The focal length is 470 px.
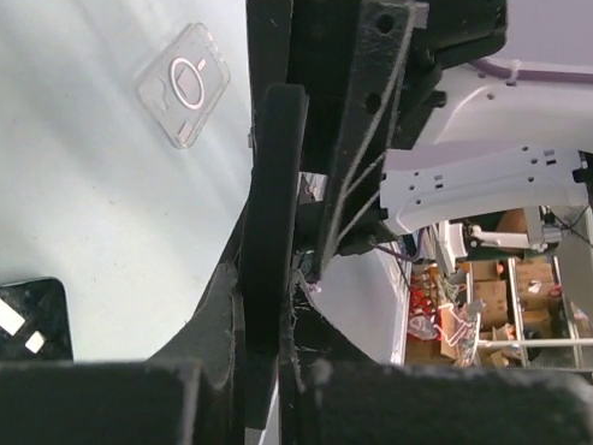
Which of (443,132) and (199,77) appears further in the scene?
(199,77)

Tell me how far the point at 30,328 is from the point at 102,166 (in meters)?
0.140

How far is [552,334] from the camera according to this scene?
4.422 metres

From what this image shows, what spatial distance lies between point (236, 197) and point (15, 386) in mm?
512

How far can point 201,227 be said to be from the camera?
0.475m

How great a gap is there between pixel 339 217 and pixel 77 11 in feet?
0.970

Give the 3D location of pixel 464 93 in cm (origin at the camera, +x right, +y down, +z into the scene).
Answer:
(12.2, -9.4, 34.7)

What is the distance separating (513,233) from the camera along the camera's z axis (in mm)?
1407

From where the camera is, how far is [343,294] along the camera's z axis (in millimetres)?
791

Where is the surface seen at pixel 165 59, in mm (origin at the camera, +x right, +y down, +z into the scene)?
(-131, -163, 459)

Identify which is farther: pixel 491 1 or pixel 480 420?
pixel 491 1

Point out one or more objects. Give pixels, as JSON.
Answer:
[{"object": "clear phone case", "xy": [184, 83]}]

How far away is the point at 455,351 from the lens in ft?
13.412

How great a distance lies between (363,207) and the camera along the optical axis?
0.255 meters

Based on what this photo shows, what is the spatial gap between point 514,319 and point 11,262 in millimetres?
4774

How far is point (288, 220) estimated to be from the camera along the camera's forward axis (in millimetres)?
129

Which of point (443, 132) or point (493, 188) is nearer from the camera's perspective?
point (443, 132)

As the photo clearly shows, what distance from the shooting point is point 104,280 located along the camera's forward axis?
0.354 meters
